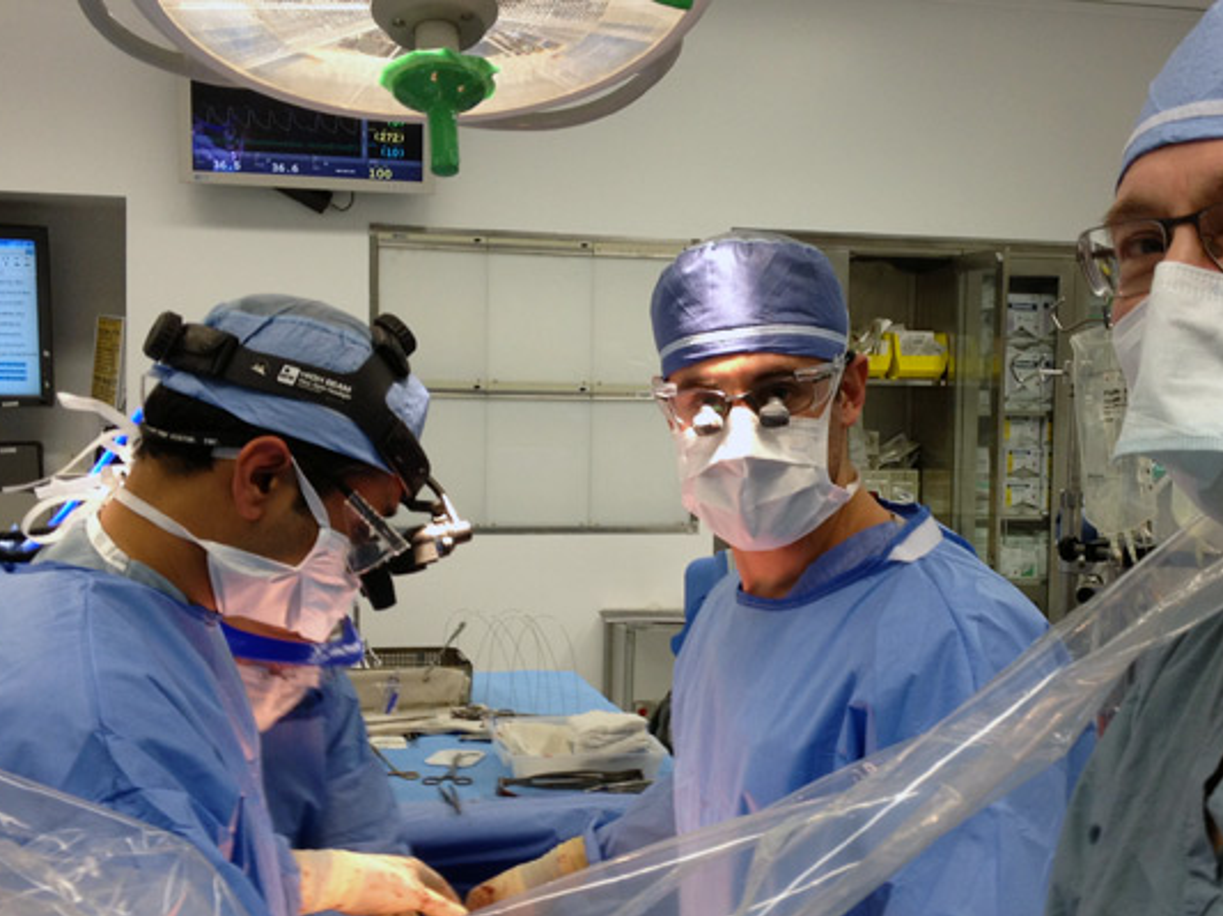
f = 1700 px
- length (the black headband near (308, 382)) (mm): 186
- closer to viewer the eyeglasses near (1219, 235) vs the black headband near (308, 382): eyeglasses
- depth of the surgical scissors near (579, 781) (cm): 158.3
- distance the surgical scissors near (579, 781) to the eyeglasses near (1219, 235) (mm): 1027
